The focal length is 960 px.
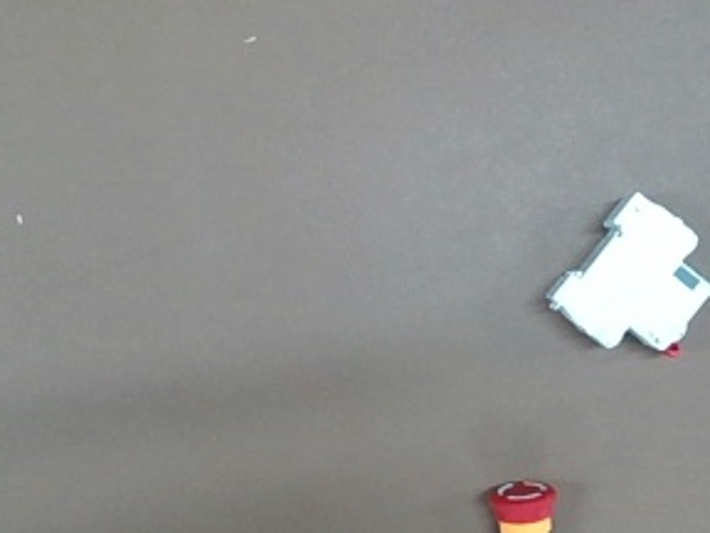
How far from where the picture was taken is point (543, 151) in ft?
1.77

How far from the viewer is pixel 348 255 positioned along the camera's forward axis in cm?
54.8

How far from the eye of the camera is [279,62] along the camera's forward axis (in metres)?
0.55

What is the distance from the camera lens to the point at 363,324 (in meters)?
0.55

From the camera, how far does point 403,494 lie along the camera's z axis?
547 mm

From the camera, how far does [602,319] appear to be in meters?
0.51

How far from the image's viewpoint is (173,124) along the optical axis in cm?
55.5

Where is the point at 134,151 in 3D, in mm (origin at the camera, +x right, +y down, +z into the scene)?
(-124, -64, 557)

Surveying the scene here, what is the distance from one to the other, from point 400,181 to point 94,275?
18.3 centimetres

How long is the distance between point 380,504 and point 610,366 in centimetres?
15.5

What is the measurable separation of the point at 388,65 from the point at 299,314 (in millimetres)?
149

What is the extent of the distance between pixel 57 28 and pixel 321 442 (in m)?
0.28

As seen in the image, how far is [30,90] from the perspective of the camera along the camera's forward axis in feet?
1.84

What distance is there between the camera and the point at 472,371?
54.4cm

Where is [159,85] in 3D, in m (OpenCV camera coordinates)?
(-0.109, -0.101, 0.556)

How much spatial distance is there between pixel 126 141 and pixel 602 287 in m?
0.28

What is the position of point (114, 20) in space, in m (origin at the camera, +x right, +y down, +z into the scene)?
(-0.134, -0.137, 0.557)

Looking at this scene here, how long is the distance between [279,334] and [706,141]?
0.871 ft
